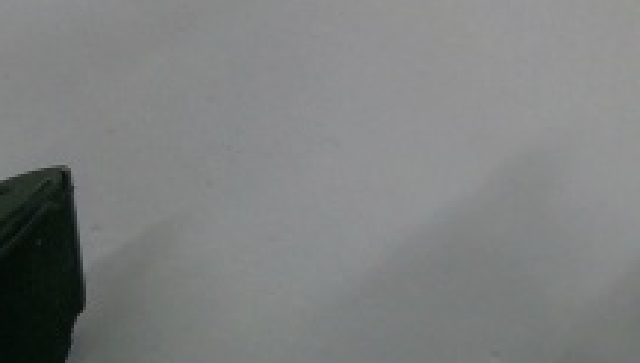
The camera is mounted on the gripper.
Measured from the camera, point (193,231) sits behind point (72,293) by 2.8 cm.
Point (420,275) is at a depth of 11.5 cm.
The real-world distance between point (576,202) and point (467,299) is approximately 3.0 cm.
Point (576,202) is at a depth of 12.4 cm.
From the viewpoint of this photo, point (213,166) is 11.9 cm away.
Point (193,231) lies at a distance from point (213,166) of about 1.3 cm.
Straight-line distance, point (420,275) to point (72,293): 5.9 cm.
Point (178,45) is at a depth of 13.0 cm.
